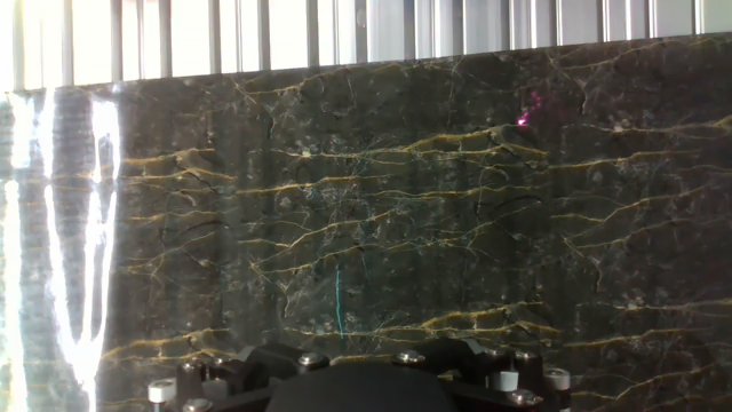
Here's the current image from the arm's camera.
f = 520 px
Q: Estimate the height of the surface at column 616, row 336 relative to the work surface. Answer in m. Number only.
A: 0.000
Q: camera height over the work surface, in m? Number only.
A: 0.428
